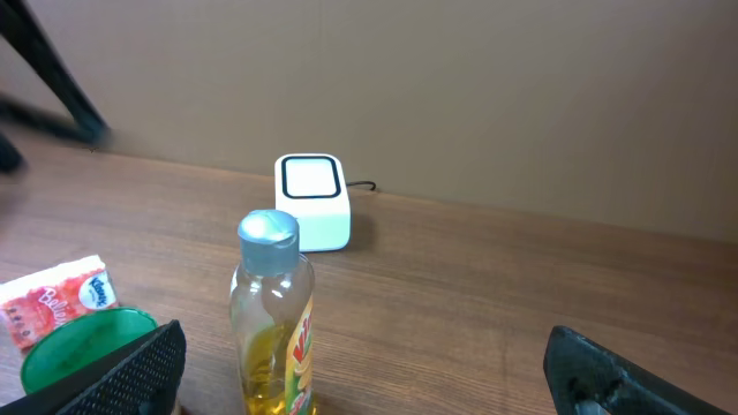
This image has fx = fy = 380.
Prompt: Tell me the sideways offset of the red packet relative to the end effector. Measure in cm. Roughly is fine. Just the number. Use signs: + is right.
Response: -24

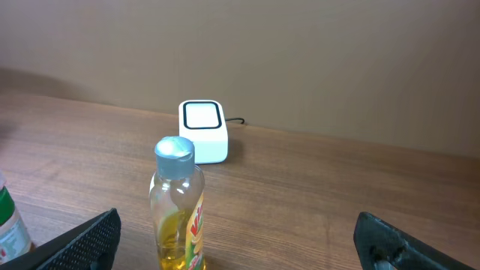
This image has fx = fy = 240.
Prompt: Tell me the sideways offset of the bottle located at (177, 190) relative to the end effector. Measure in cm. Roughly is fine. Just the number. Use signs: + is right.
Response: -5

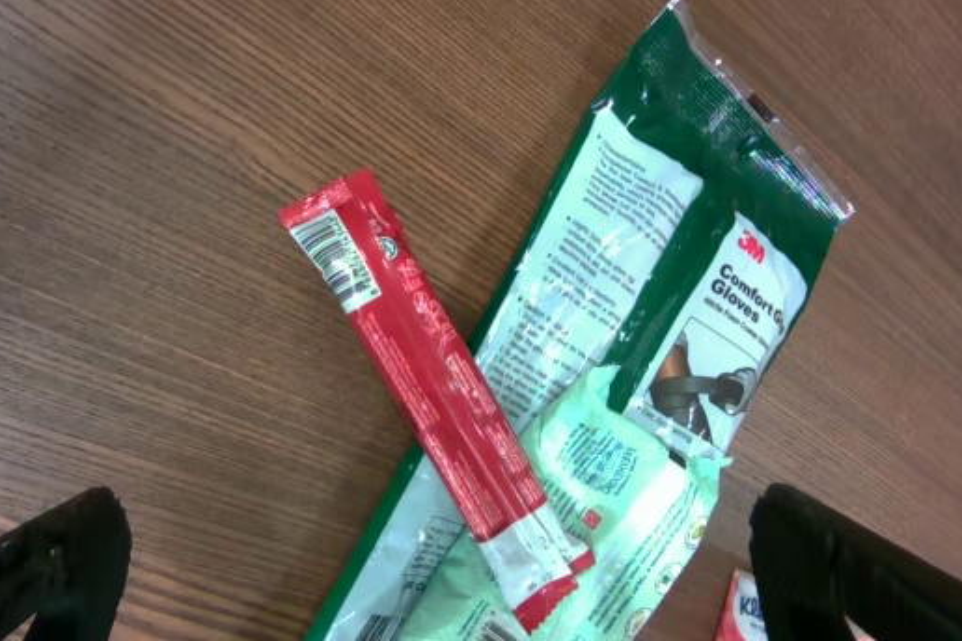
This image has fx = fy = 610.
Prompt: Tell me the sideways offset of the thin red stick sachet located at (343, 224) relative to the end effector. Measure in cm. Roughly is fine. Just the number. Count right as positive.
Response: -3

